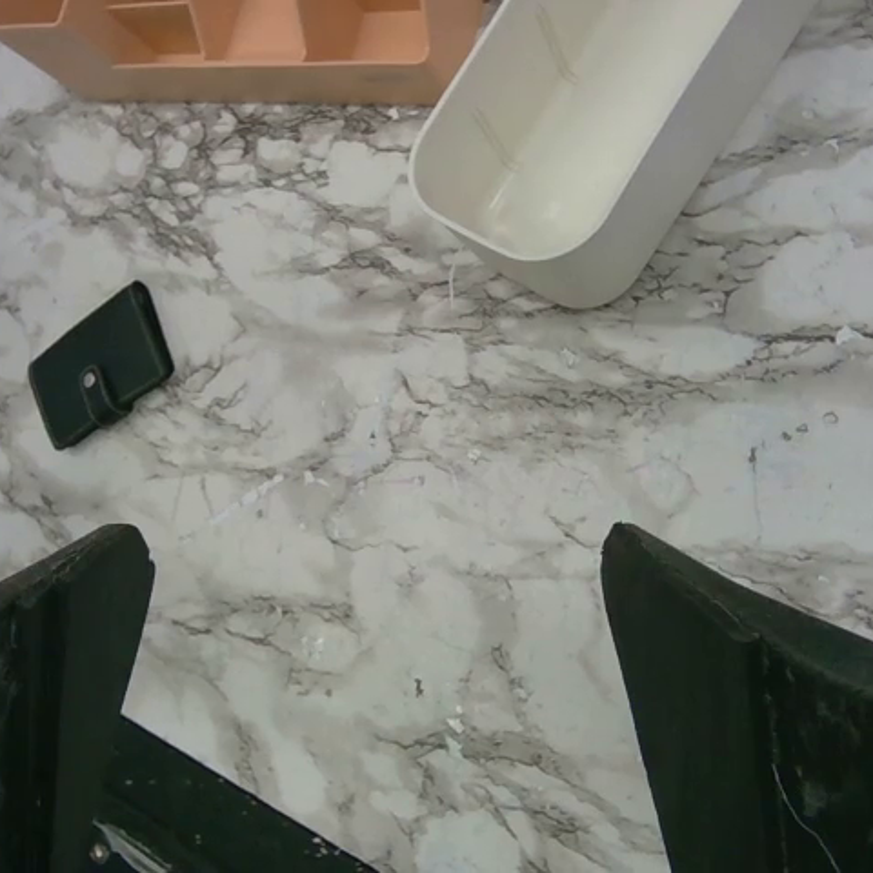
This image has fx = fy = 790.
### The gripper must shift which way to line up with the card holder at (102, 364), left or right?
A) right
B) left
B)

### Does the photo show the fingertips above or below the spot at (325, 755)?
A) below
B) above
B)

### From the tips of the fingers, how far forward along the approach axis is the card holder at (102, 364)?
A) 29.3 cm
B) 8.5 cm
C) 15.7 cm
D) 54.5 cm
A)

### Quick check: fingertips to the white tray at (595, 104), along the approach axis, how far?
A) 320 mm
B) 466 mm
A)

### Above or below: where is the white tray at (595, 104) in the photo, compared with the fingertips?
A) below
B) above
B)

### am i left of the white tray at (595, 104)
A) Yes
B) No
A)

